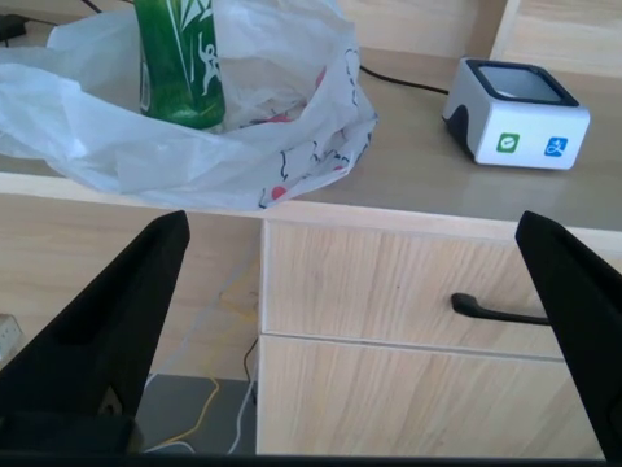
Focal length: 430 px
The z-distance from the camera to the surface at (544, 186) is 13.8 inches.
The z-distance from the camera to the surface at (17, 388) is 2.6 inches.
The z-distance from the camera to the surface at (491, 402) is 18.1 inches.
